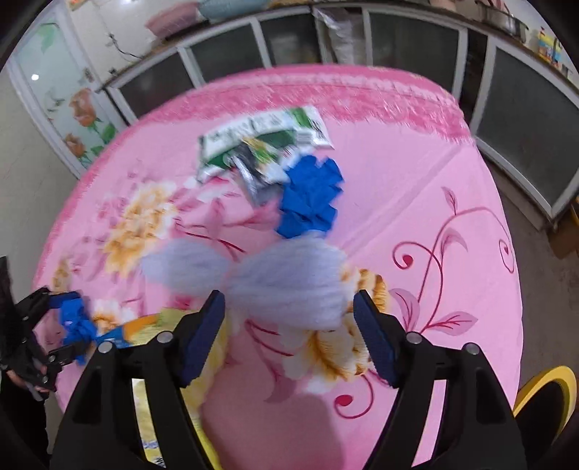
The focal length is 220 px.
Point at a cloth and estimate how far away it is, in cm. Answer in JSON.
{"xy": [310, 189], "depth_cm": 17.3}
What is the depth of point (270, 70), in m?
0.415
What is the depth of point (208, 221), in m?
0.208
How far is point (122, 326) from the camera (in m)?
0.159
